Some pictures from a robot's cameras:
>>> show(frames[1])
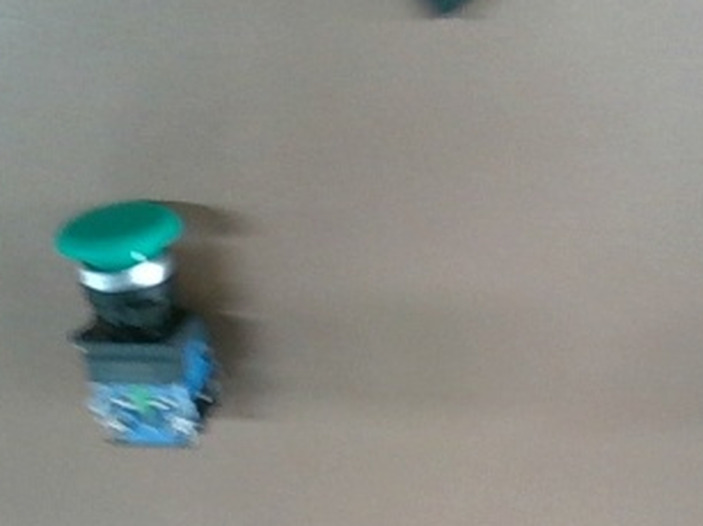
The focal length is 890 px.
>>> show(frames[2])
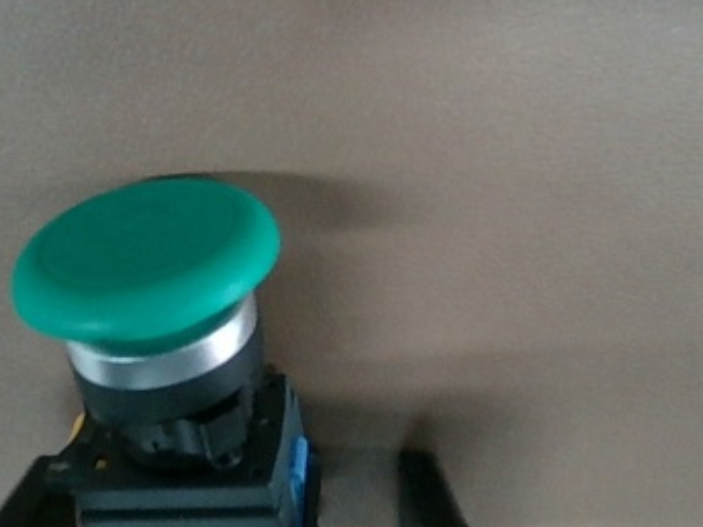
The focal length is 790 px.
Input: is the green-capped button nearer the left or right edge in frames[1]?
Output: left
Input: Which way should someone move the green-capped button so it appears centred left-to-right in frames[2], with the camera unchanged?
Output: right
